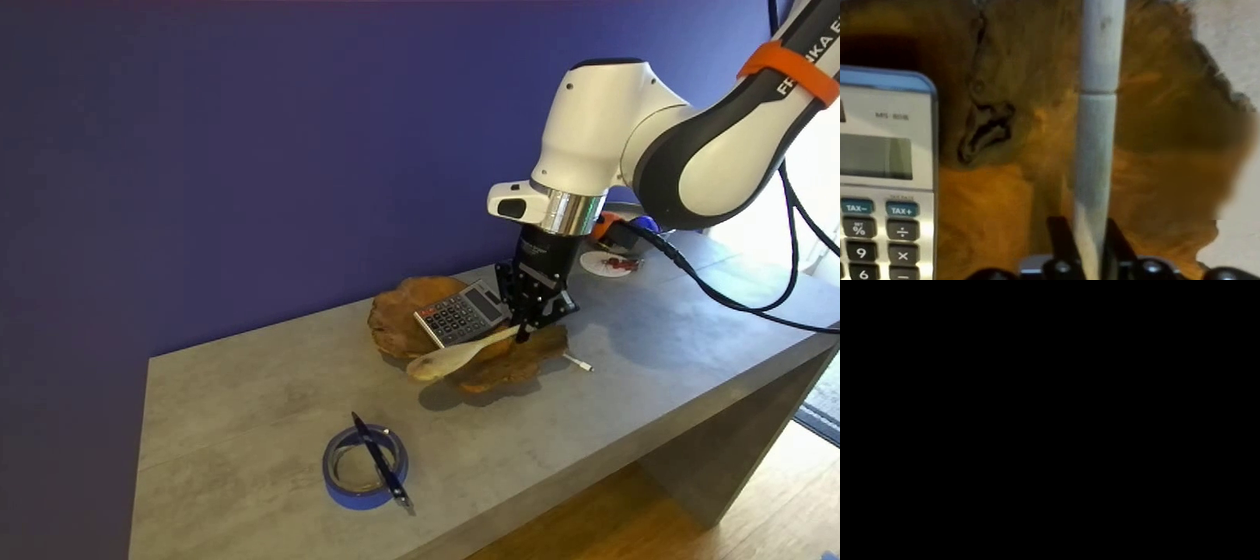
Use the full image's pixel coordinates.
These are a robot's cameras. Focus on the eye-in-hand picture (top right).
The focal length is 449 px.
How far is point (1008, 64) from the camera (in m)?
0.150
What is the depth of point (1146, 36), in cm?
14.3
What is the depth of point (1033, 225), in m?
0.204
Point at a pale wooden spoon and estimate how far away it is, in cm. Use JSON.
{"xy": [1102, 99], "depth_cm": 13.3}
